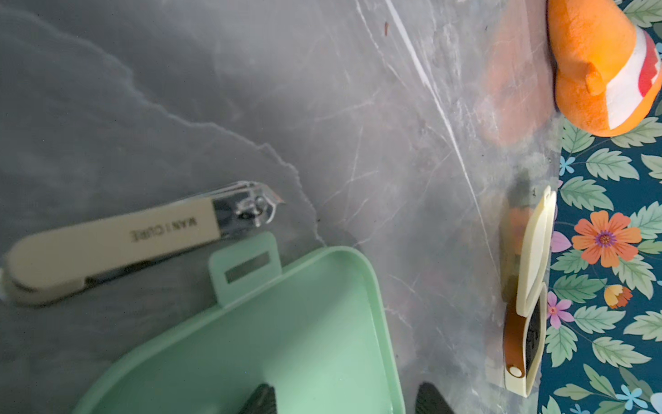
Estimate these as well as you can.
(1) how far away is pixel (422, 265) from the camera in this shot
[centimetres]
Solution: Around 17.4 cm.
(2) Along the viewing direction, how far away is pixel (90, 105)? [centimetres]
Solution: Around 6.9 cm.
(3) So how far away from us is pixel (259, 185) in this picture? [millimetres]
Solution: Around 96 mm.
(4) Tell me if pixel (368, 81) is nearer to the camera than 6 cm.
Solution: No.
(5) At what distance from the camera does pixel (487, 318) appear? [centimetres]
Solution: Around 26.4 cm.
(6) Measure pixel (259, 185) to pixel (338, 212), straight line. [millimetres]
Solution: Around 37 mm.
